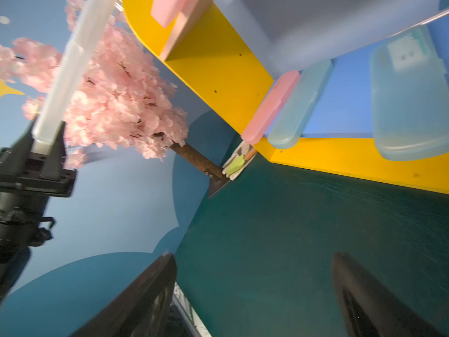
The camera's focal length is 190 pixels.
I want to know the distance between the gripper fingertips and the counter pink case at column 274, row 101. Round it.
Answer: It's 0.43 m.
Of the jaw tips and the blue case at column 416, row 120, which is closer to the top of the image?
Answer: The blue case at column 416, row 120 is nearer the top of the image than the jaw tips.
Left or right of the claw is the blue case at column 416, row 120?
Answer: Looks like right.
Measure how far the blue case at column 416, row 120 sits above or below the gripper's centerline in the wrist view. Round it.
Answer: Around 0.03 m up, I think.
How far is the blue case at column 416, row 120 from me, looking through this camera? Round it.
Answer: I'd estimate 0.21 m.
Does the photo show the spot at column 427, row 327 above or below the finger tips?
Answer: The spot at column 427, row 327 appears below the finger tips in the photo.
